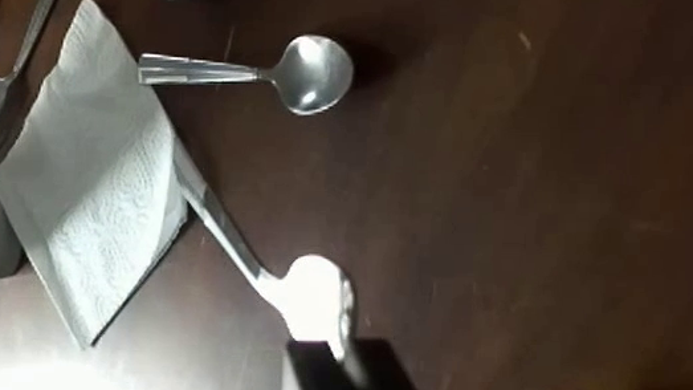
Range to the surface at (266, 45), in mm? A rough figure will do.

472 millimetres.

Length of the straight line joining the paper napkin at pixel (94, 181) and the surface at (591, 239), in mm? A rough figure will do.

304 millimetres.

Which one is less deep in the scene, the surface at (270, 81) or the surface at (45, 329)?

The surface at (270, 81).

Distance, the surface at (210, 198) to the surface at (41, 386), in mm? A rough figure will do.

238 millimetres.

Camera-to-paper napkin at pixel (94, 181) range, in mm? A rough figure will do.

567 millimetres.

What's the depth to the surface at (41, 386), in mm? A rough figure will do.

650 millimetres.

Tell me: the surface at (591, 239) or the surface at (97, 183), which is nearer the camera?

The surface at (591, 239).

